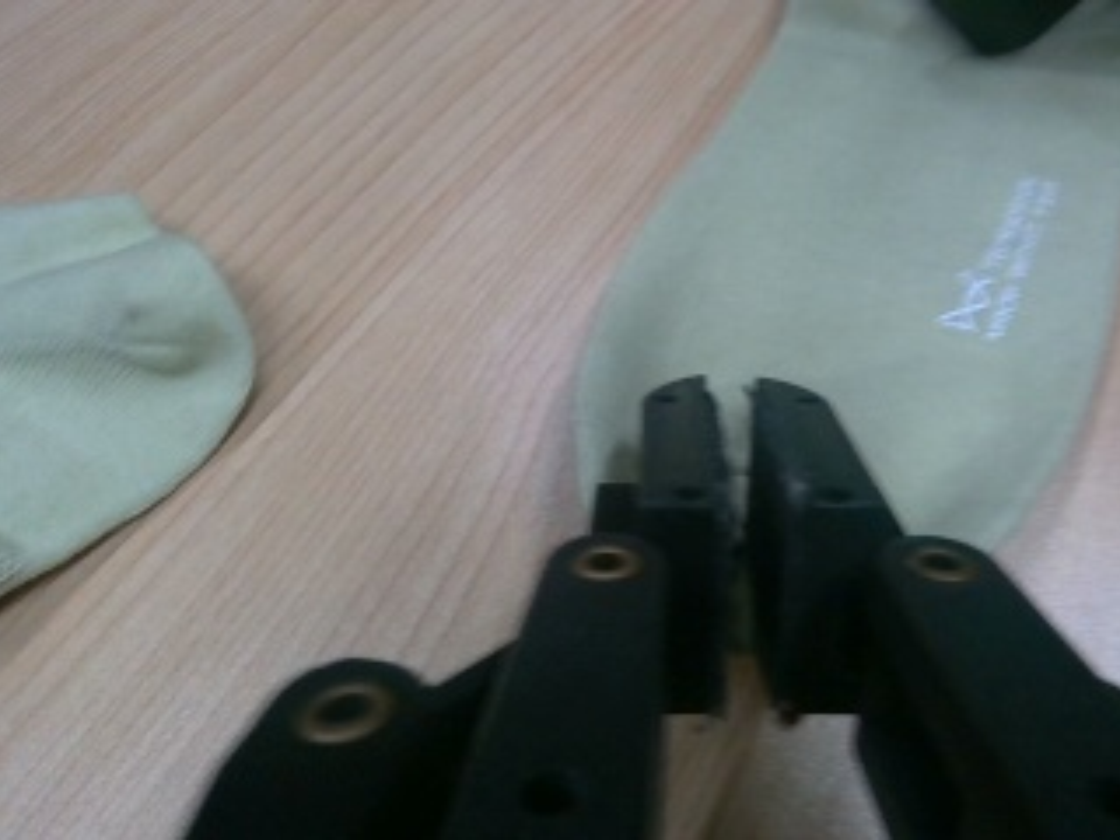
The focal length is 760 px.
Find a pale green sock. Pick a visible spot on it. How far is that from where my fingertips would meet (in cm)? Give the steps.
Where the fingertips would meet: at (723, 471), depth: about 11.4 cm
Pale green sock: at (876, 253), depth: about 12.6 cm
Ahead = object depth - fingertip depth = 12.6 - 11.4 = 1.2 cm
Right of the fingertips: about 2.7 cm
Down from the fingertips: about -3.5 cm
Distance = sqrt(ahead^2 + right^2 + down^2) = sqrt(1.2^2 + 2.7^2 + (-3.5)^2) = 4.6 cm
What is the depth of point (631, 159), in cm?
15.4
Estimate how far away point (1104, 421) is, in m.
0.12
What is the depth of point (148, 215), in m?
0.14
